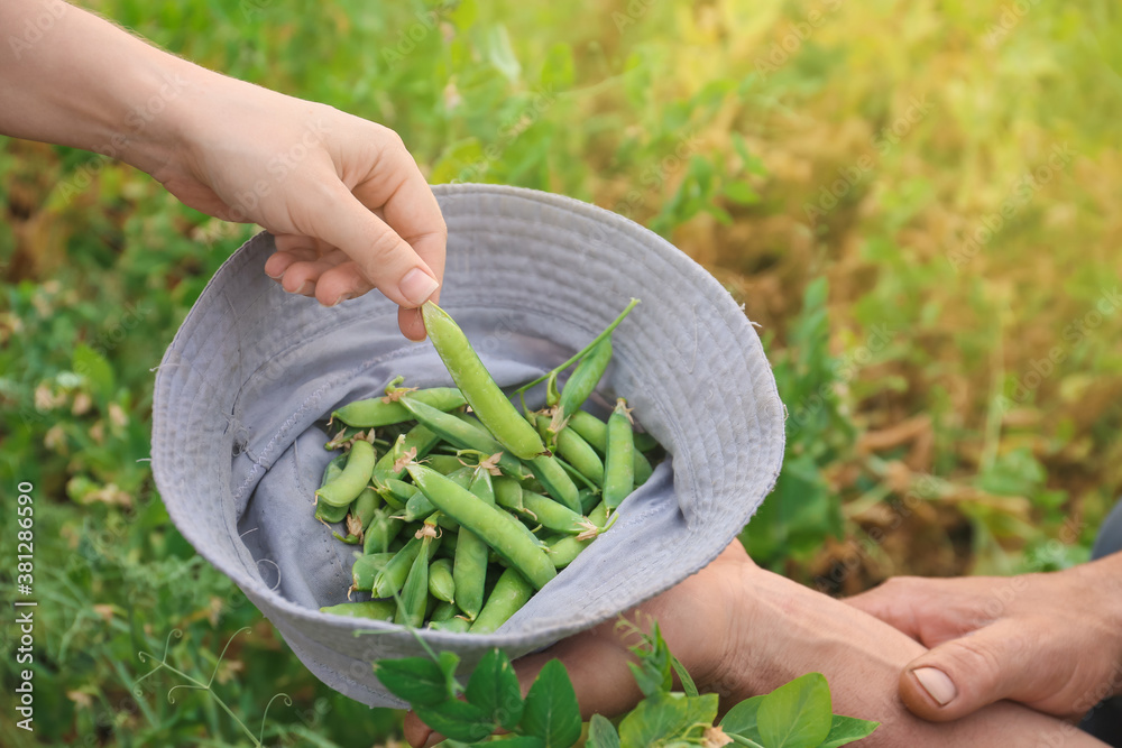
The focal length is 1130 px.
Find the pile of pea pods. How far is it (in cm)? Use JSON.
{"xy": [474, 488], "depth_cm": 48.6}
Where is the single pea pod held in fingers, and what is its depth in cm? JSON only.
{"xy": [479, 385], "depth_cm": 48.9}
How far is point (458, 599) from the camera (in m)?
0.469
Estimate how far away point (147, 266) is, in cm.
71.1
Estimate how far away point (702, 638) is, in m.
0.496
